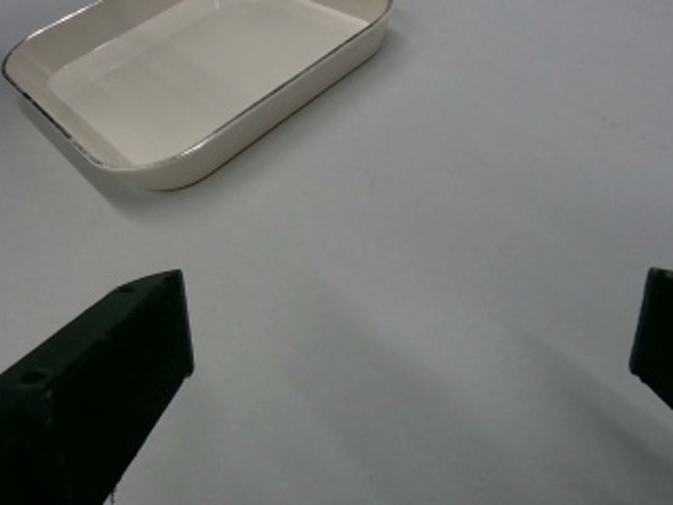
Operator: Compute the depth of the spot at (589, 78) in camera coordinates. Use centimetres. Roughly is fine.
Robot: 18 centimetres
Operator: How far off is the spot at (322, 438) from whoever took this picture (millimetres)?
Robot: 115 millimetres
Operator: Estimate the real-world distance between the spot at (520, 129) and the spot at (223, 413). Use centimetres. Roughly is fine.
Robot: 14 centimetres
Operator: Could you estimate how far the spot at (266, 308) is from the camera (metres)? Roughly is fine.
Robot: 0.14 metres
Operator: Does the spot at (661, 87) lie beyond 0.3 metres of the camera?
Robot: no
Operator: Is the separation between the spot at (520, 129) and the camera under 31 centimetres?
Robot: yes
